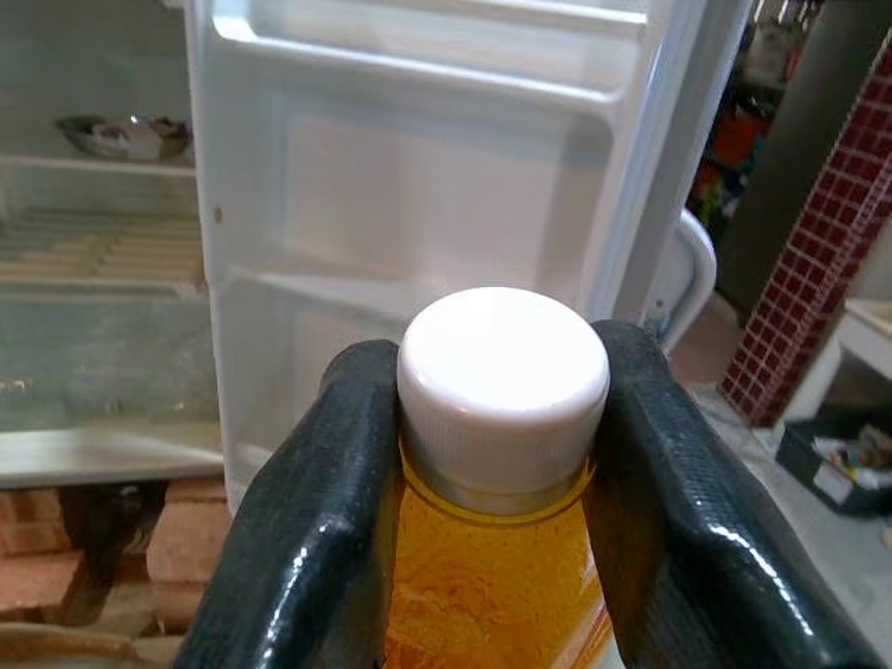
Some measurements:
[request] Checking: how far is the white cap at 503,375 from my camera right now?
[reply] 71 millimeters
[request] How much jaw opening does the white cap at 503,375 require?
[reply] 26 millimeters
